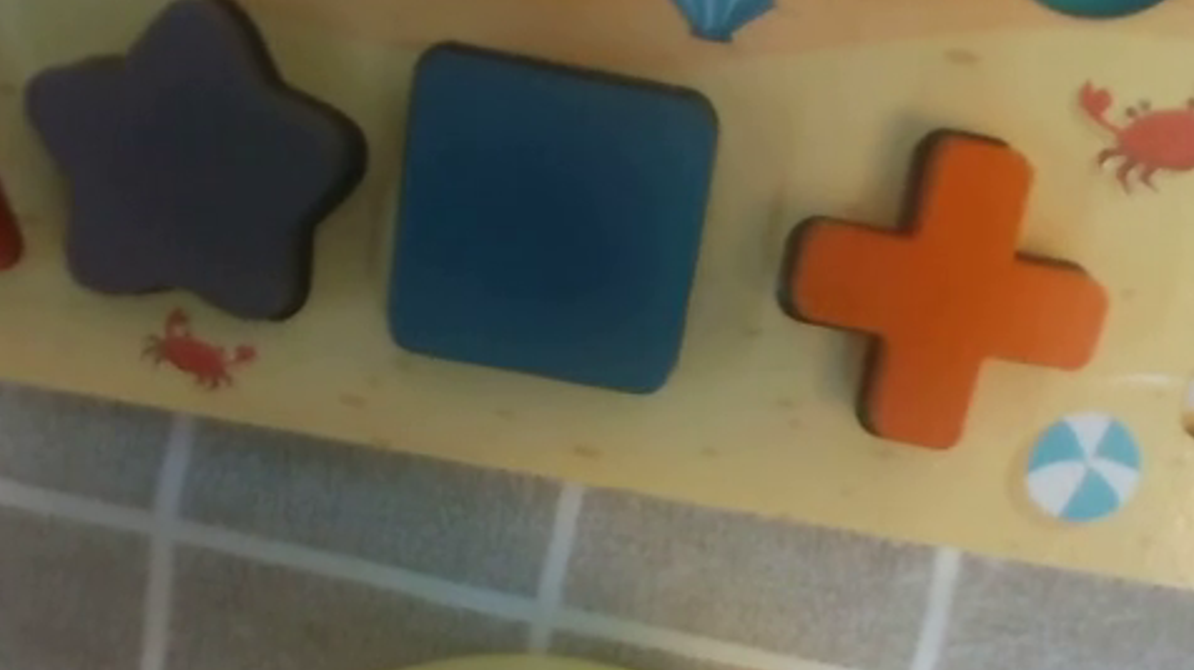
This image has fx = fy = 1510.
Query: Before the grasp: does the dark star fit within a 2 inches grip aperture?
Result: Yes.
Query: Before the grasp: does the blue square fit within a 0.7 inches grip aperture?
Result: No.
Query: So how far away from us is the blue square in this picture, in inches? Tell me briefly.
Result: 6.6 inches from the camera.
